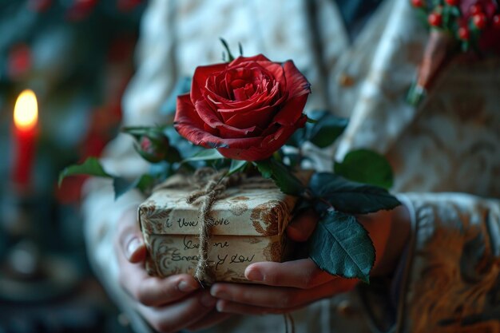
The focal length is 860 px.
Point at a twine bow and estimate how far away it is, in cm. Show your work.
Position in the image: (205, 220)
Edges: (200, 281), (213, 169)
Size in the image = sqrt((213 - 200)**2 + (281 - 169)**2) = 113 px
True size ~ 7.0 cm
Distance = focal length * true size / size in the image = 860 * 7.0 / 113 = 53.3 cm
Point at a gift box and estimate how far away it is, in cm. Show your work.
Position in the image: (230, 230)
Edges: (144, 238), (289, 219)
Size in the image = sqrt((289 - 144)**2 + (238 - 219)**2) = 146 px
True size ~ 9.1 cm
Distance = focal length * true size / size in the image = 860 * 9.1 / 146 = 53.6 cm
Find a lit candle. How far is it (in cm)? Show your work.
Position in the image: (24, 138)
Edges: (21, 190), (27, 89)
Size in the image = sqrt((27 - 21)**2 + (190 - 89)**2) = 101 px
True size ~ 9.9 cm
Distance = focal length * true size / size in the image = 860 * 9.9 / 101 = 84.3 cm
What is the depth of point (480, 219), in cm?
66.5
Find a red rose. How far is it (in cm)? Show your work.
Position in the image: (243, 107)
Edges: (174, 121), (310, 91)
Size in the image = sqrt((310 - 174)**2 + (121 - 91)**2) = 139 px
True size ~ 8.3 cm
Distance = focal length * true size / size in the image = 860 * 8.3 / 139 = 51.4 cm
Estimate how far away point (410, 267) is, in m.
0.659
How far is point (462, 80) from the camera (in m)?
0.734
